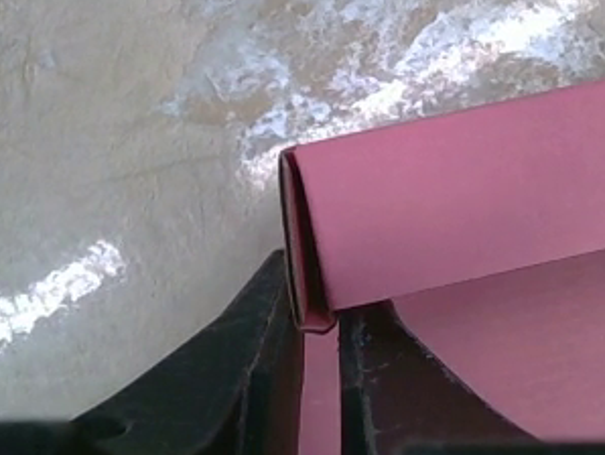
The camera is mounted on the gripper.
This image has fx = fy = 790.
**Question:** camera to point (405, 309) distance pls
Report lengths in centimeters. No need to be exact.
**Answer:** 19 centimeters

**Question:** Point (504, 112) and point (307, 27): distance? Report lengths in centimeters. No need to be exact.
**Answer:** 9 centimeters

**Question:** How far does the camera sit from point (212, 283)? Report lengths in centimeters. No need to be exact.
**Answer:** 19 centimeters

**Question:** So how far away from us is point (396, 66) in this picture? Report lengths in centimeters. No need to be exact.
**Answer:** 19 centimeters

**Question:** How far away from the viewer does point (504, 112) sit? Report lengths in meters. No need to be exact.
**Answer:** 0.11 meters

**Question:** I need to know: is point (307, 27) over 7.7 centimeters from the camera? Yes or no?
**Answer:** yes

